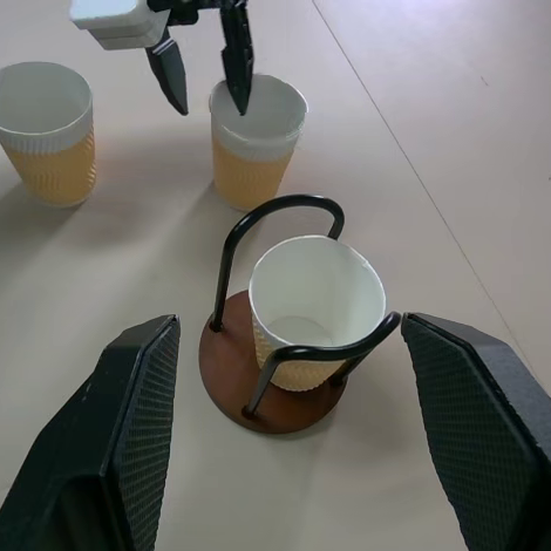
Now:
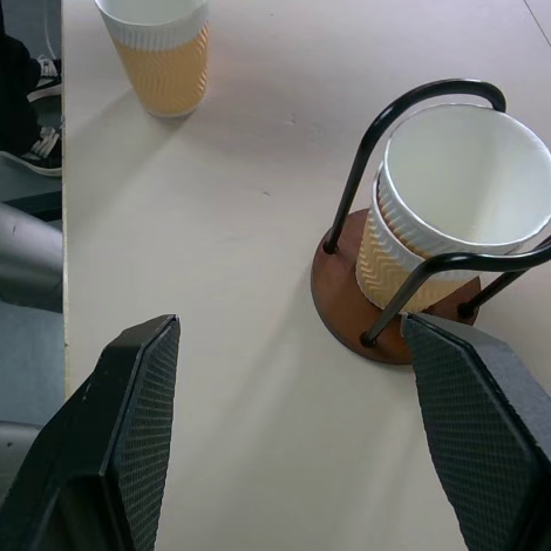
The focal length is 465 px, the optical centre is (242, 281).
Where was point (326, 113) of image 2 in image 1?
[209, 201]
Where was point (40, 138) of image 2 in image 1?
out of view
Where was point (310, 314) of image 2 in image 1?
[198, 391]
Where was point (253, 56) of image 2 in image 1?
[141, 150]
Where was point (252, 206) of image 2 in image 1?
[142, 291]
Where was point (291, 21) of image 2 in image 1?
[175, 118]
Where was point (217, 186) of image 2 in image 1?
[108, 273]
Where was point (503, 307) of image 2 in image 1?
[368, 371]
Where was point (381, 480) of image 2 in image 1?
[269, 545]
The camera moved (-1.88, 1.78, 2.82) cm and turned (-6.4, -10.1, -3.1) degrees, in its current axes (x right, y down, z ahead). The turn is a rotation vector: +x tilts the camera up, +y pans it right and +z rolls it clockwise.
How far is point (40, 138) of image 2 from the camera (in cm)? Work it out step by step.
Match in image 1: out of view, so can't triangulate
Depth by eye ≈ 119.1 cm
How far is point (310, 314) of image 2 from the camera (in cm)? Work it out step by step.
Match in image 1: (198, 391)
Lens distortion: small
With the camera's turn undone = (198, 391) rotated by (6.4, 10.1, 3.1) degrees = (276, 337)
Shift in x = 276 - 310 = -34 px
Pixels from centre = 276 - 242 = 34 px
Depth = (focal length * move right - pixels from centre * move ahead) / shift = (465 * (-1.88) - 34 * 2.82) / (-34) = (-874.2 - 95.88) / (-34) = -970.08 / (-34) = 28.5 cm
